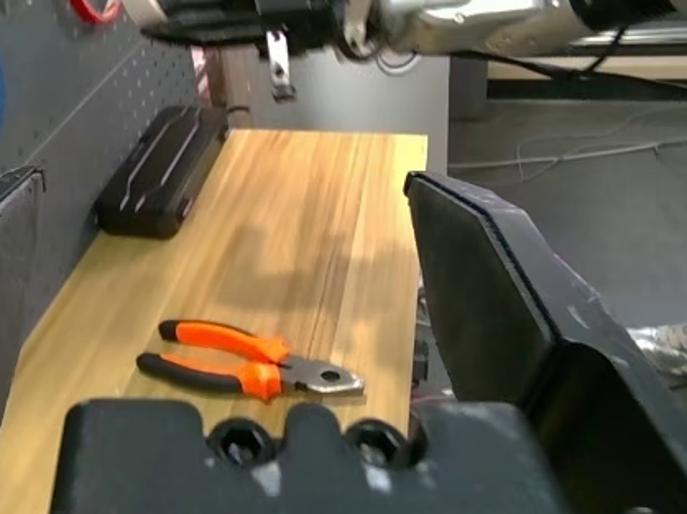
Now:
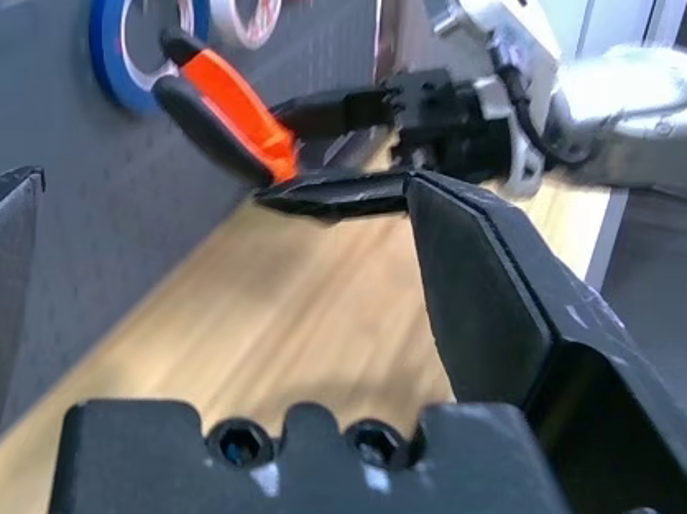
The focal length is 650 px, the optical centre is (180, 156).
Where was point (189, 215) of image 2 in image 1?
[30, 271]
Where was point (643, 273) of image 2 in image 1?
hidden
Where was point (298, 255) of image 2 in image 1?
[151, 284]
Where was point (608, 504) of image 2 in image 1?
on the gripper
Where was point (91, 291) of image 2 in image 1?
out of view
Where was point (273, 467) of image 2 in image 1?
on the gripper
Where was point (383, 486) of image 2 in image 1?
on the gripper
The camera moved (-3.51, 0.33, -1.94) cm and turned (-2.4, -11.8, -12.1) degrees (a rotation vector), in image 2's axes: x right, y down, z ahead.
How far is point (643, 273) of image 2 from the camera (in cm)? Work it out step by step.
In image 1: hidden, so can't triangulate
Depth by eye ≈ 131.7 cm
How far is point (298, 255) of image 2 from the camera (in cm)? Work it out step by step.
In image 1: (151, 284)
Lens distortion: small
With the camera's turn undone = (151, 284) rotated by (2.4, 11.8, 12.1) degrees = (261, 262)
Parallax in x = 261 − 298 = -37 px
Pixels from centre = 261 − 180 = 81 px
Depth = (focal length × move right − pixels from centre × move ahead) ÷ parallax = (650 × (-3.51) − 81 × (-1.94)) ÷ (-37) = (-2281.5 − (-157.14)) ÷ (-37) = -2124.36 ÷ (-37) = 57.4 cm
